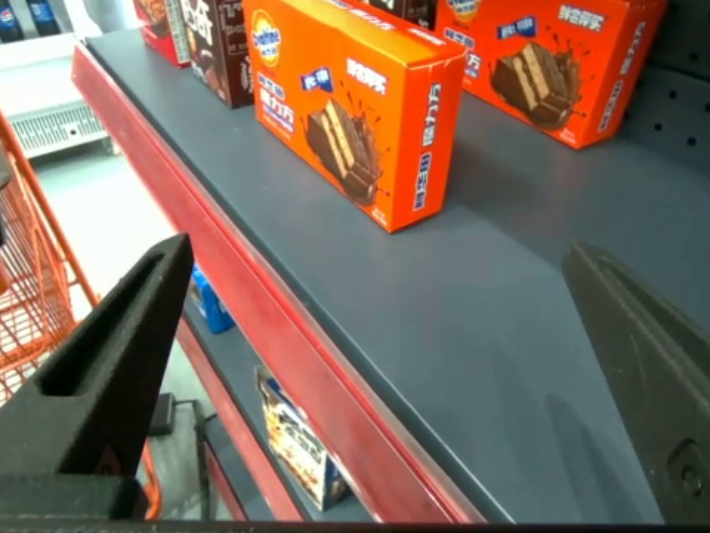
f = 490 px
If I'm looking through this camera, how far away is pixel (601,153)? Roughly 0.383m.
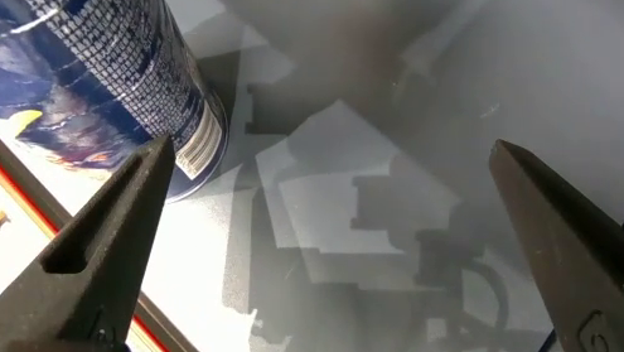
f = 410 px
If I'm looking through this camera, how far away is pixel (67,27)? Roughly 0.090m.
